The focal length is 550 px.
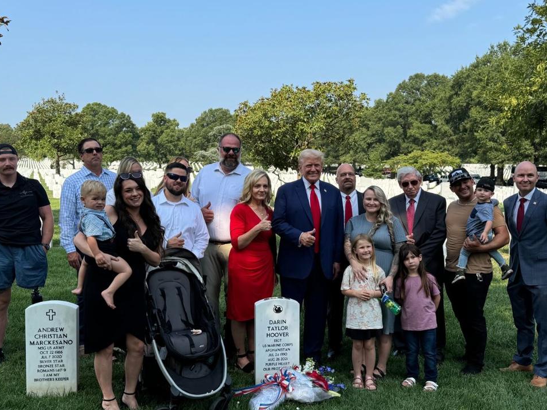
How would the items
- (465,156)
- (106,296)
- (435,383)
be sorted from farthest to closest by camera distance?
1. (465,156)
2. (435,383)
3. (106,296)

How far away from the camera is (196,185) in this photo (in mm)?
6103

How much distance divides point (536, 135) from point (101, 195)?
15694mm

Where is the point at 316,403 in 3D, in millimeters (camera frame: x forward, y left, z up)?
(4739, -375, -1726)

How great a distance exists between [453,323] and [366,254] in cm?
307

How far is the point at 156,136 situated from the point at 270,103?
45.3m

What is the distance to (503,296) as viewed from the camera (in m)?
9.18

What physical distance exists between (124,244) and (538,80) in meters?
13.2

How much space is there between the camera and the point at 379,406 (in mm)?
4641

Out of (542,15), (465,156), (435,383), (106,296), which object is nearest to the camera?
(106,296)

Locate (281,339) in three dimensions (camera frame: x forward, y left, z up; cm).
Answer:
(521, -7, -128)

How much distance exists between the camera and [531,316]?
5.56 meters

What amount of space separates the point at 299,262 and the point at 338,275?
0.52 metres

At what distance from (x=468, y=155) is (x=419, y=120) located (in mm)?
10708

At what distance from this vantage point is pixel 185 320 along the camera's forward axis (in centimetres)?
460

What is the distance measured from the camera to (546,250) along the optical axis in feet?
17.0

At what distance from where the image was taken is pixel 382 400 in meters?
4.78

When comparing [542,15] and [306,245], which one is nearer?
[306,245]

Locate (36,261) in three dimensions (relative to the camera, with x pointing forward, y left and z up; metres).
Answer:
(5.69, 2.42, -0.58)

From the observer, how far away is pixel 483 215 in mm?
5343

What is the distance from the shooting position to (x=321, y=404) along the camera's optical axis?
186 inches

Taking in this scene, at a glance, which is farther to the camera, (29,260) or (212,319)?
(29,260)

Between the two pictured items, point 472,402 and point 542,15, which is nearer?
point 472,402
